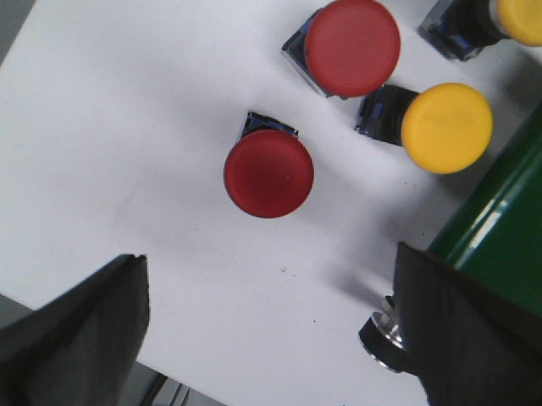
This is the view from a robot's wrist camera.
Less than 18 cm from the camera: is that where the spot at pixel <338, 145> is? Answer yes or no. No.
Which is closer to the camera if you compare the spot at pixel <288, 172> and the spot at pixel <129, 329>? That's the spot at pixel <129, 329>.
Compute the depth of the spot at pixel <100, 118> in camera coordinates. I'd say 23.5 cm.
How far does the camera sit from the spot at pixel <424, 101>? Depth: 17.1 cm.
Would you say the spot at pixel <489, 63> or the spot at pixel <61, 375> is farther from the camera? The farther one is the spot at pixel <489, 63>.
